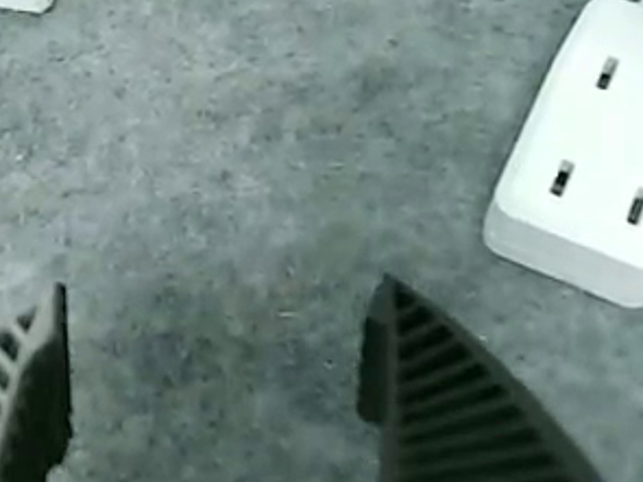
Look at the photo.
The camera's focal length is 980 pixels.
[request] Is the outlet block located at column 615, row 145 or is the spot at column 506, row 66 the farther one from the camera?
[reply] I think the spot at column 506, row 66.
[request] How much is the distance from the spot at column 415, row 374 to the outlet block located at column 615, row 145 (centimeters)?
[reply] Approximately 7.6 cm.
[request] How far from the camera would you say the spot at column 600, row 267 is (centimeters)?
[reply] Somewhere near 16.9 cm.
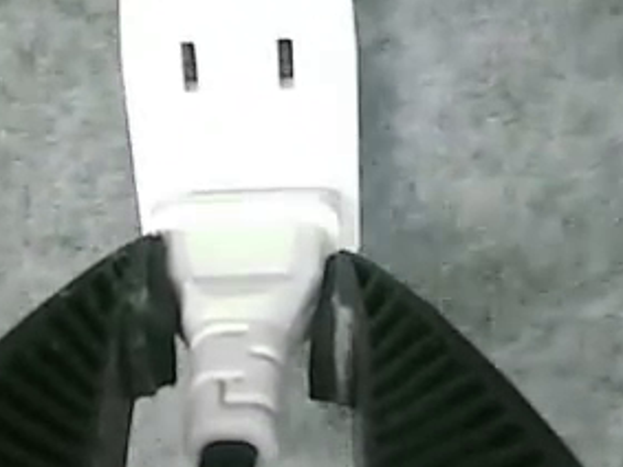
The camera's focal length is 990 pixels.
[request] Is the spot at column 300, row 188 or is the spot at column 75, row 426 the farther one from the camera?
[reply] I think the spot at column 300, row 188.
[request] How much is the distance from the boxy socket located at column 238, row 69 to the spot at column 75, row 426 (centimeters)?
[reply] Approximately 4.9 cm.
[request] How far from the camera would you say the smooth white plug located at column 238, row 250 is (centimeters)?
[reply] Somewhere near 12.9 cm.
